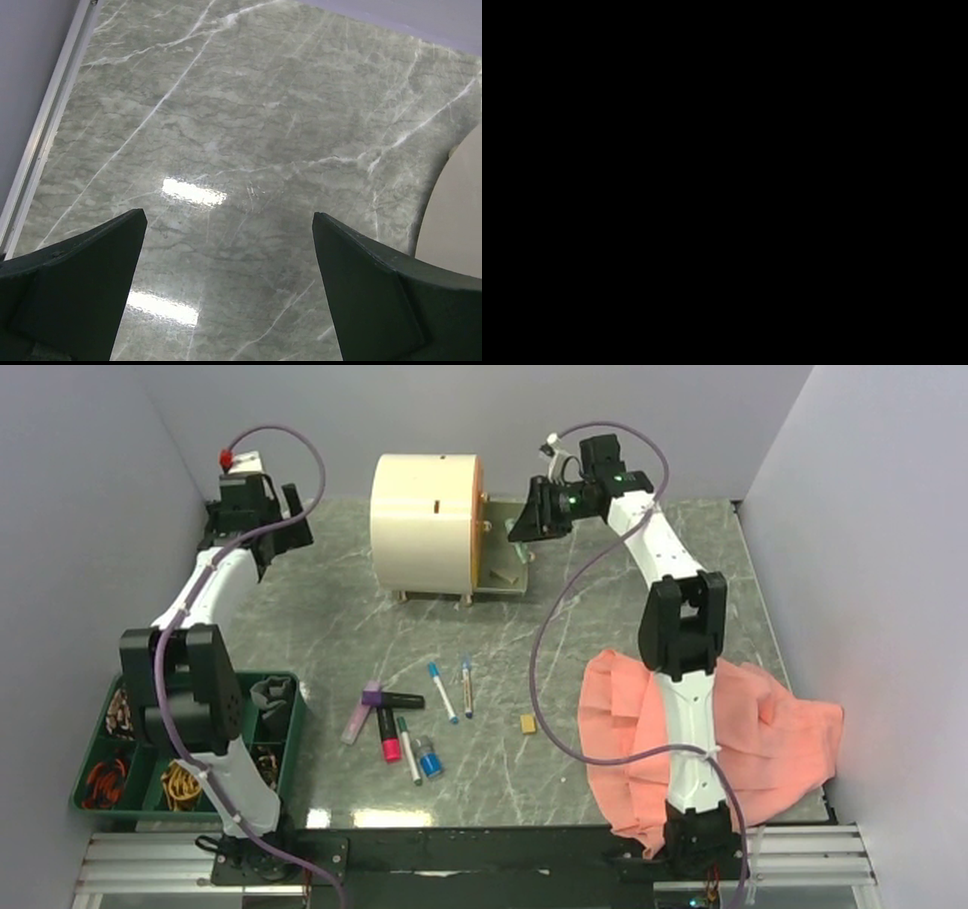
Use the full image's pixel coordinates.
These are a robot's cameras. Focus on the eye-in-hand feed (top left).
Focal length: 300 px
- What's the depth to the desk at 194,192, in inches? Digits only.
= 11.7
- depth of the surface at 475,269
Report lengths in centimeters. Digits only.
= 24.3
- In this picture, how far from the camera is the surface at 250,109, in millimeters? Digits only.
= 306
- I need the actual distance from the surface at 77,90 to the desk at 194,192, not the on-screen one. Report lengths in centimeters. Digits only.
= 16.0
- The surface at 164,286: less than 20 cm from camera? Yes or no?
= no
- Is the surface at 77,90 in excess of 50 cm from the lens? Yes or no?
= no
